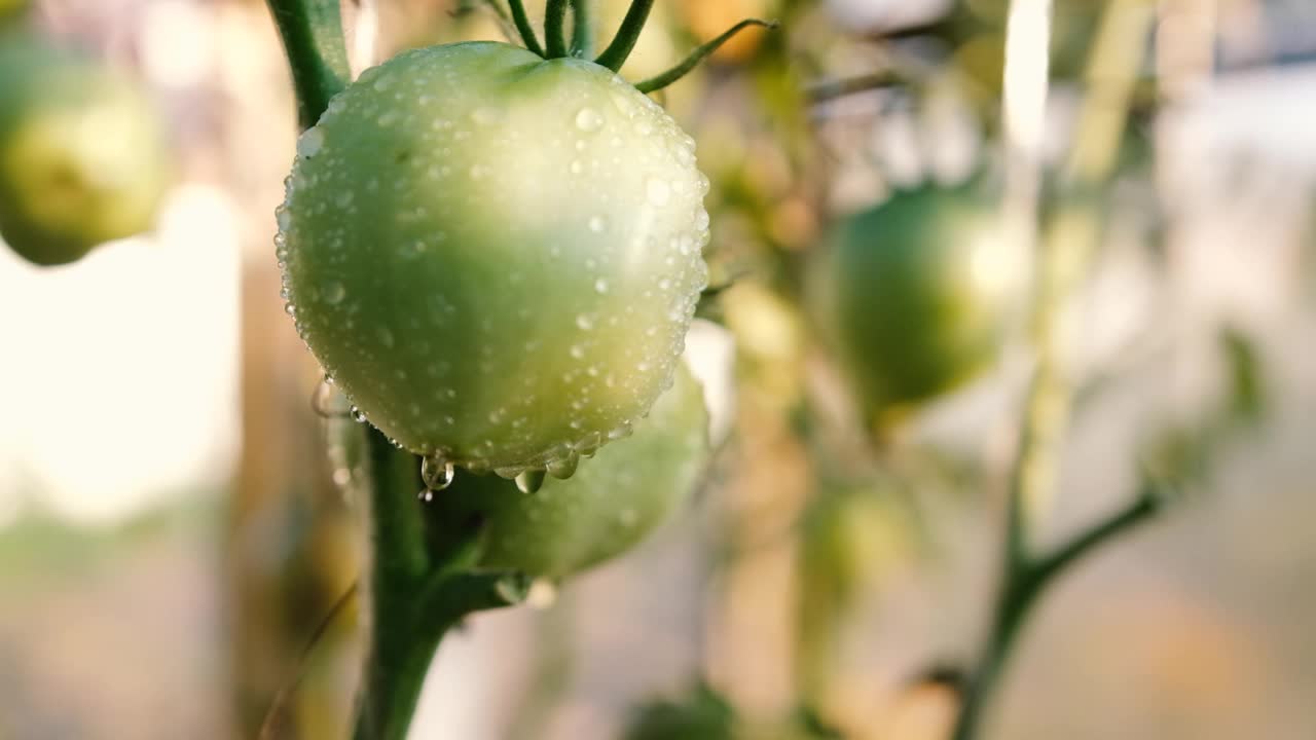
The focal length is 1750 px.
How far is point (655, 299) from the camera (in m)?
0.259
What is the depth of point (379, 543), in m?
0.302
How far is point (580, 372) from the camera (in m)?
0.258
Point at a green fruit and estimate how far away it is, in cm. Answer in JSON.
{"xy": [495, 252], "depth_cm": 25.1}
